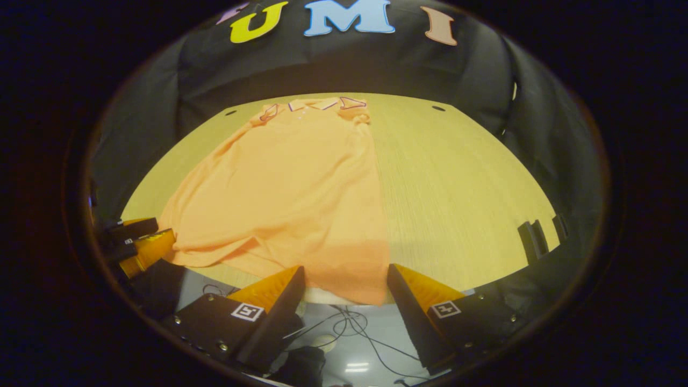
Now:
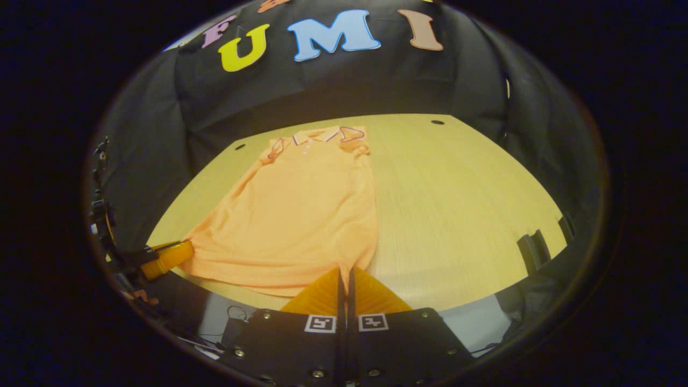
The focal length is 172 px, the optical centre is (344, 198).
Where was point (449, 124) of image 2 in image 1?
[450, 112]
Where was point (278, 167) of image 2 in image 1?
[269, 129]
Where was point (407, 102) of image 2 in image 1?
[410, 86]
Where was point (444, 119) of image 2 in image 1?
[445, 106]
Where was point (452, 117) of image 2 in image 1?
[453, 107]
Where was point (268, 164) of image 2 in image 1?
[259, 126]
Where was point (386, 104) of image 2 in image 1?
[388, 85]
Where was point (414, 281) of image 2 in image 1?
[419, 255]
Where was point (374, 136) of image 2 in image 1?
[374, 111]
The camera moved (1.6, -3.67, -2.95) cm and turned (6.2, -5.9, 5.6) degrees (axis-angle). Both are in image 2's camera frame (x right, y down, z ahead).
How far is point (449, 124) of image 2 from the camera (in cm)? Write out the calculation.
In image 1: (450, 112)
Lens distortion: too large to triangulate
Depth: about 51.0 cm
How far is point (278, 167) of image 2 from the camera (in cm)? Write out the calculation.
In image 1: (269, 129)
Lens distortion: too large to triangulate
Depth: about 40.2 cm
